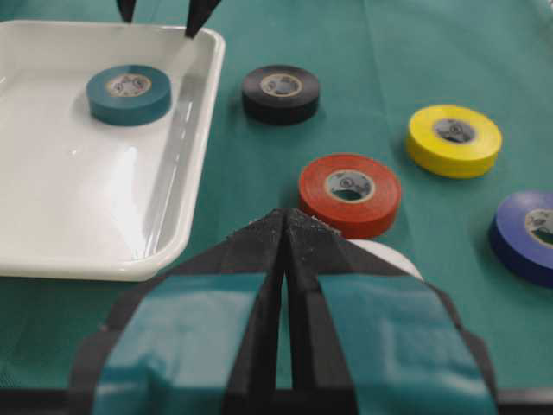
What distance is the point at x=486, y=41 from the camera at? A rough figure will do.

The z-distance from the camera to the point at x=486, y=41 is 0.55 meters.

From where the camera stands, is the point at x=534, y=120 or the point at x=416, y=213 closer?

Out of the point at x=534, y=120 and the point at x=416, y=213, closest to the camera is the point at x=416, y=213.

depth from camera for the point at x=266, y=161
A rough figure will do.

The scene depth at the point at x=266, y=161 is 0.40 meters.

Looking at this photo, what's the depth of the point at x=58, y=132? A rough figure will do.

Relative to the camera, the point at x=58, y=132 sits at a depth of 0.42 meters.

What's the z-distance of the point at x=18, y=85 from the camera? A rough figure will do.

The point at x=18, y=85 lies at roughly 0.47 meters from the camera.

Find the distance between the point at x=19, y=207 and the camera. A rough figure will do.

The point at x=19, y=207 lies at roughly 0.36 meters from the camera.

